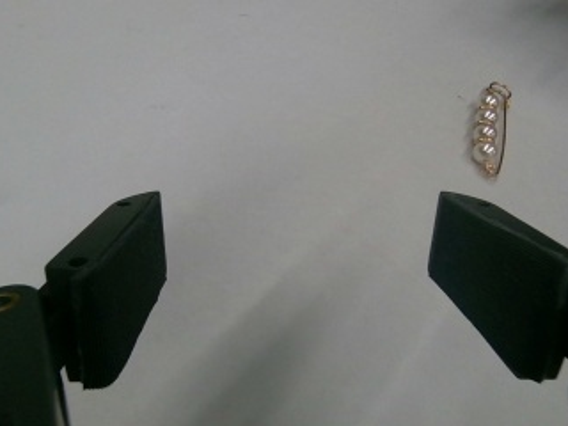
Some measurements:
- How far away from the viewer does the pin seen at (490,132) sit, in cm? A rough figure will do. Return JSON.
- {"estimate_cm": 21}
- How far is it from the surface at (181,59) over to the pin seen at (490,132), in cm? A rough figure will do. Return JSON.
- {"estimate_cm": 17}
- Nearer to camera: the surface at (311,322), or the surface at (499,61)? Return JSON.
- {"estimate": "surface at (311,322)"}
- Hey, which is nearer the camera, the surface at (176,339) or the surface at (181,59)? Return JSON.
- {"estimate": "surface at (176,339)"}
